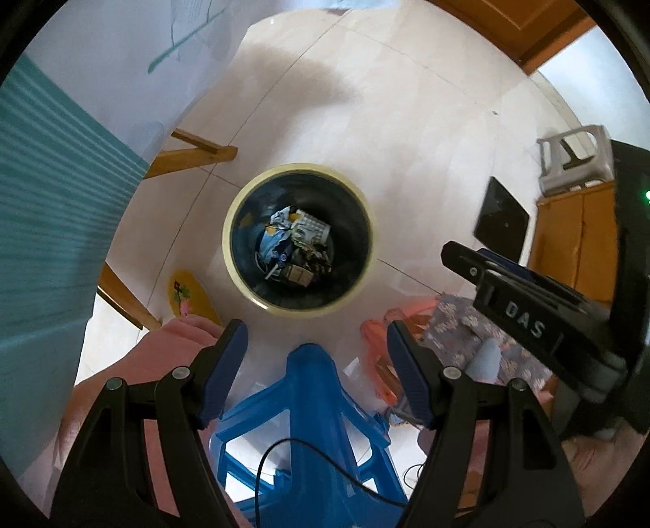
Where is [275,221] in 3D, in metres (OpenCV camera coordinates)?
(-0.119, -0.096, 0.672)

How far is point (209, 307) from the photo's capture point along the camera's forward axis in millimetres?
666

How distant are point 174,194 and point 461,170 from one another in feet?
3.59

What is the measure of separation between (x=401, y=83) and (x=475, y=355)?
1.05 metres

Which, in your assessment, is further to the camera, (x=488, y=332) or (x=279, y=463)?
(x=279, y=463)

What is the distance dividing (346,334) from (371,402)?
0.964ft

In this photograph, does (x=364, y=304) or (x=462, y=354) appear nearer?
(x=462, y=354)

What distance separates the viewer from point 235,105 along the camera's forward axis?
30.39 inches

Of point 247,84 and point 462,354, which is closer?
point 462,354

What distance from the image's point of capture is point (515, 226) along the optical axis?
0.87m

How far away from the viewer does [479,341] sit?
412 mm

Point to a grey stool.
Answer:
[576, 162]

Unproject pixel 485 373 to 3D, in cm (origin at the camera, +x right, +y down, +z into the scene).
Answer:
(33.2, 23.3, 37.8)

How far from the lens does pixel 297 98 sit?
2.627 ft

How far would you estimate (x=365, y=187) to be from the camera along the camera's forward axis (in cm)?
81.7

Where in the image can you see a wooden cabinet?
(576,235)

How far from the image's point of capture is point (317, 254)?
0.68 meters

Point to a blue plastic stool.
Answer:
(313, 390)

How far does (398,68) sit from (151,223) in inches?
47.26

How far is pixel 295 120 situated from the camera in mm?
797
